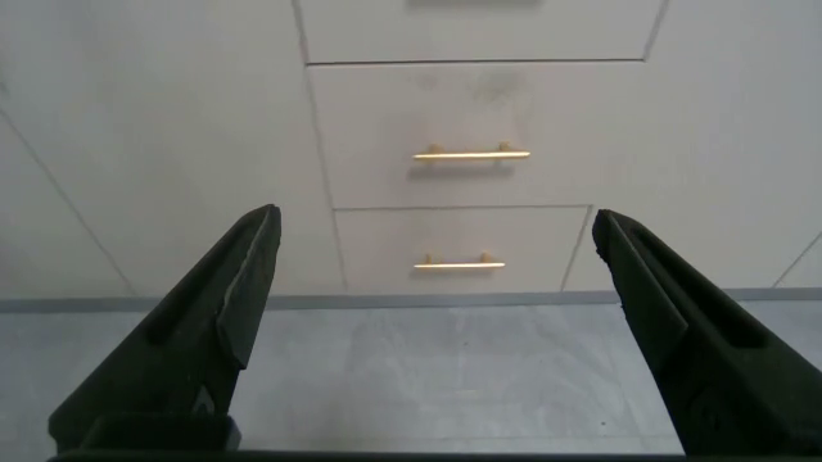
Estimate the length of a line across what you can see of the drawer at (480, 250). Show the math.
Physical size ≈ 39.0 cm
Opposite edges: (342, 252), (572, 249)
Apparent size = √((572 − 342)² + (252 − 249)²) = 230 px
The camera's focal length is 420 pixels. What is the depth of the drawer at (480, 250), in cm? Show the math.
Depth = focal length × physical size / apparent size = 420 × 39.0 / 230 = 71.2 cm
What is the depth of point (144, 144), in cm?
54.8
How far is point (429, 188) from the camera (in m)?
0.615
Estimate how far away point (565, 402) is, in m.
0.701
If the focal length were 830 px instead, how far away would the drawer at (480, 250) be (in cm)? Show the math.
Depth = focal length × physical size / apparent size = 830 × 39.0 / 230 = 140.7 cm
